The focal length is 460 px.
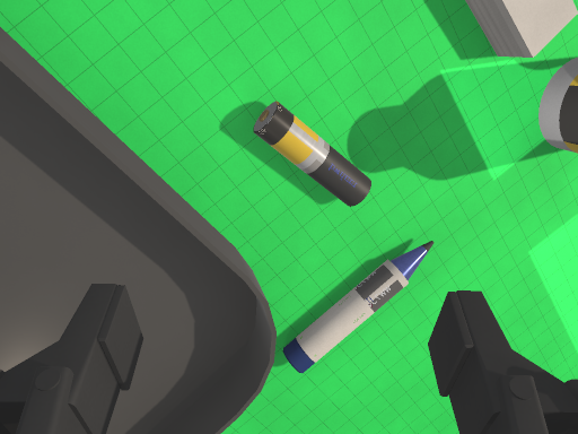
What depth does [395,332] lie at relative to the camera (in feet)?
0.978

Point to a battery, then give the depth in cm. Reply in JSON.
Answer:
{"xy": [312, 154], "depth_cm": 22.0}

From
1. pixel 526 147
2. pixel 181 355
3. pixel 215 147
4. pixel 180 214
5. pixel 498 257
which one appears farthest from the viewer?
pixel 498 257

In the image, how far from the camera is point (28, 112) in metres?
0.194

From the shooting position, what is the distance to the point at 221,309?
25.2cm

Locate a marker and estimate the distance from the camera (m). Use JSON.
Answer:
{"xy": [353, 309], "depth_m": 0.261}

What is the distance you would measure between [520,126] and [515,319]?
0.454ft

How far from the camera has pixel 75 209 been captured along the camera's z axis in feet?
0.697

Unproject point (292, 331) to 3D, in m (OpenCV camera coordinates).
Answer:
(0.002, 0.068, 0.275)

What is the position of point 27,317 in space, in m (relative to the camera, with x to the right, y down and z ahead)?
(-0.126, 0.048, 0.223)

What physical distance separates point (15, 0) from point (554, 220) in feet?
1.049

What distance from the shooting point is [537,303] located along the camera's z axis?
327 mm

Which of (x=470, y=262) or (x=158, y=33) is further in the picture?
(x=470, y=262)

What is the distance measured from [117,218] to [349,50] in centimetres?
13.8

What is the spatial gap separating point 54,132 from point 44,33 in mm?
40

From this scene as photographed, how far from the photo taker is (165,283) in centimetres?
23.8

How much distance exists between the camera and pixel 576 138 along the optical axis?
253mm

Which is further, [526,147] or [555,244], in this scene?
[555,244]

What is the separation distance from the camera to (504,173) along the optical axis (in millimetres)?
279
